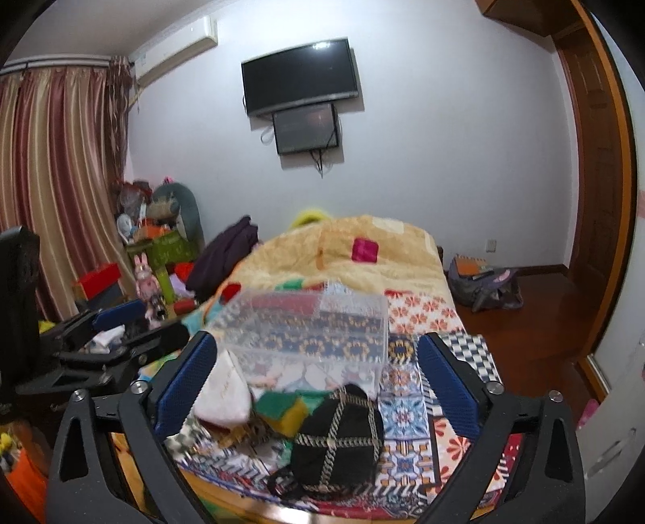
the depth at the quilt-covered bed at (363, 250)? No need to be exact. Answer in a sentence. From the lens, the quilt-covered bed at (363, 250) is about 0.79 m away.
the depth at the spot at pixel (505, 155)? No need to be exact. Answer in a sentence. From the lens, the spot at pixel (505, 155) is about 1.17 m away.
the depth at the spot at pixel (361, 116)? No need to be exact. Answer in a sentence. From the lens, the spot at pixel (361, 116) is about 1.31 m away.
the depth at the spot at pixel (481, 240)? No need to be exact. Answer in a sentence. From the lens, the spot at pixel (481, 240) is about 1.45 m away.
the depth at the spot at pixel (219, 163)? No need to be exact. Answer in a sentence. From the lens, the spot at pixel (219, 163) is about 1.60 m away.
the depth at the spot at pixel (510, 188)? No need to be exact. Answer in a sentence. From the lens, the spot at pixel (510, 188) is about 1.25 m away.
